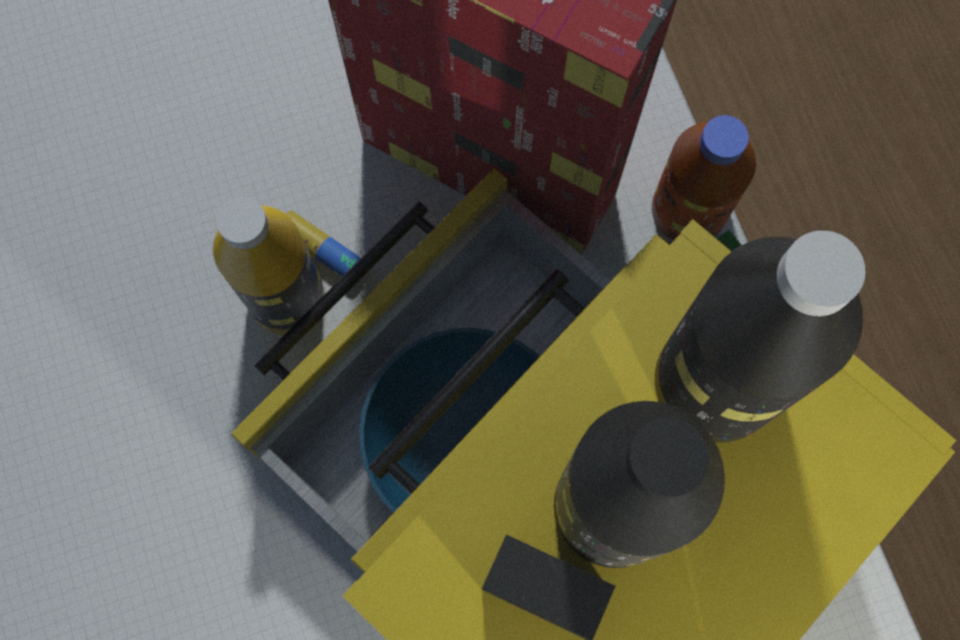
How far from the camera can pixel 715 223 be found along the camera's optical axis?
0.847 metres

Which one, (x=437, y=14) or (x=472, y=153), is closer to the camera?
(x=437, y=14)

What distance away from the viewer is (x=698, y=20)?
1638 mm

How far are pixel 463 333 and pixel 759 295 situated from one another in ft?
1.212

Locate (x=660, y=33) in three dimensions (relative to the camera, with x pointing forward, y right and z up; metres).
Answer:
(0.625, 0.098, 0.156)

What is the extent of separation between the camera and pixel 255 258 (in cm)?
73.2

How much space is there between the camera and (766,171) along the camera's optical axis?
1.579m

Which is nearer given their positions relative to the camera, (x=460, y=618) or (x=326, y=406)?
(x=460, y=618)

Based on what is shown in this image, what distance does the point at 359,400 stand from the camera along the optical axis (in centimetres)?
84.5

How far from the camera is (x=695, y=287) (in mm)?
646

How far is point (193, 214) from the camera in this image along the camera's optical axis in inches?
35.30

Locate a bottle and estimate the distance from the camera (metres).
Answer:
(764, 332), 0.465 metres

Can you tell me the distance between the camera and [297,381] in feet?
2.477

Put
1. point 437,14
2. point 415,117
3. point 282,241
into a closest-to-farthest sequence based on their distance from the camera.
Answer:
point 437,14
point 282,241
point 415,117

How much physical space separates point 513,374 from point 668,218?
0.550ft

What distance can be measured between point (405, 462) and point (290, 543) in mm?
103

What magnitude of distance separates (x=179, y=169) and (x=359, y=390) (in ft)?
0.767

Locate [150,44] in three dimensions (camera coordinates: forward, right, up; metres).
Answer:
(0.934, -0.268, 0.224)
